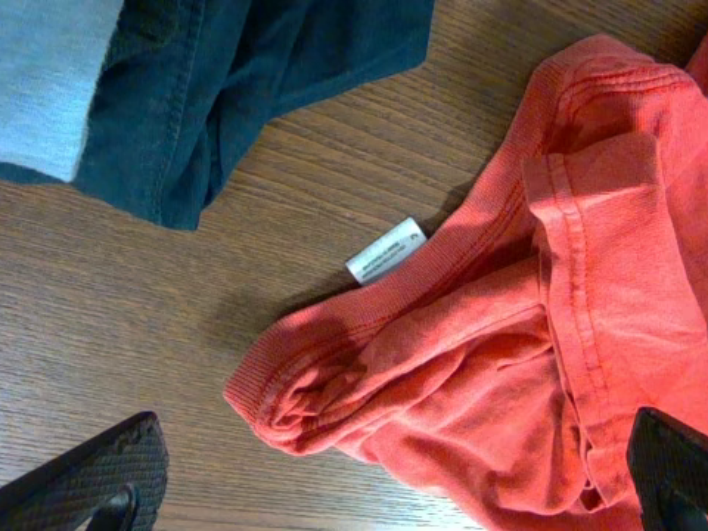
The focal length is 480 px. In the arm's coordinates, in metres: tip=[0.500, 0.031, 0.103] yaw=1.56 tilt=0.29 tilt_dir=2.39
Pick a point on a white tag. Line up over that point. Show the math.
White tag: pixel (387, 250)
Spot straight below the gripper: (349, 287)
Offset right in the image ≈ 0.016 m
Offset up in the image ≈ 0.015 m
Image right, in the arm's axes = (cos(yaw), sin(yaw)) = (cos(1.56), sin(1.56)) = (0.011, 1.000)
Image up, in the arm's axes = (-sin(yaw), cos(yaw)) = (-1.000, 0.011)
Move = offset right × image right + offset up × image up = 0.016 × (0.011, 1.000) + 0.015 × (-1.000, 0.011) = (-0.015, 0.016) m
Goal = tip + move = (0.500, 0.031) + (-0.015, 0.016) = (0.485, 0.047) m
Length of the move = √((-0.015)² + 0.016²) = 0.022 m
Lined up before the move (within 0.02 m)? 0.022 ≥ 0.02, so no
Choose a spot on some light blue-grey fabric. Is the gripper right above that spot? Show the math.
Light blue-grey fabric: pixel (2, 74)
Spot straight below the gripper: (349, 287)
Offset right in the image ≈ -0.077 m
Offset up in the image ≈ 0.070 m
Image right, in the arm's axes = (cos(yaw), sin(yaw)) = (cos(1.56), sin(1.56)) = (0.011, 1.000)
Image up, in the arm's axes = (-sin(yaw), cos(yaw)) = (-1.000, 0.011)
Move = offset right × image right + offset up × image up = -0.077 × (0.011, 1.000) + 0.070 × (-1.000, 0.011) = (-0.071, -0.076) m
Goal = tip + move = (0.500, 0.031) + (-0.071, -0.076) = (0.429, -0.045) m
Length of the move = √((-0.071)² + (-0.076)²) = 0.104 m
Lined up (within 0.02 m)? 0.104 ≥ 0.02, so no
